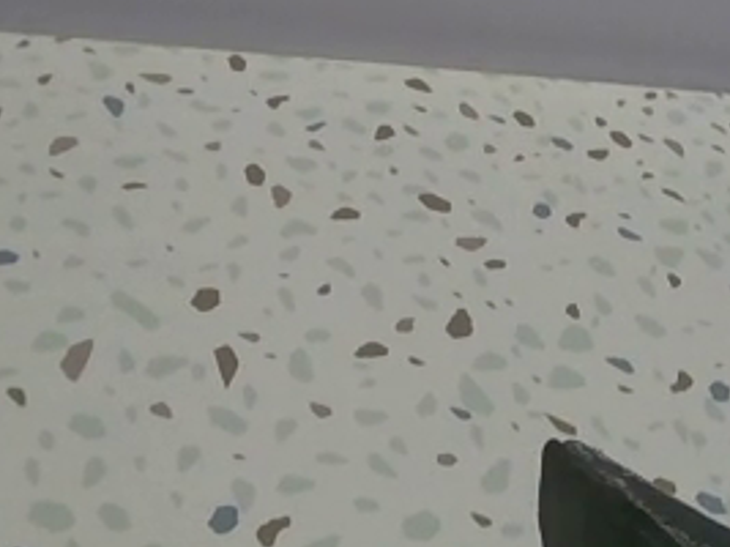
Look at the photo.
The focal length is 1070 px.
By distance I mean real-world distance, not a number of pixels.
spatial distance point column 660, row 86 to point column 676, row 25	48 millimeters.
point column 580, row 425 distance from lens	560 millimeters.
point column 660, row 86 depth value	838 millimeters.
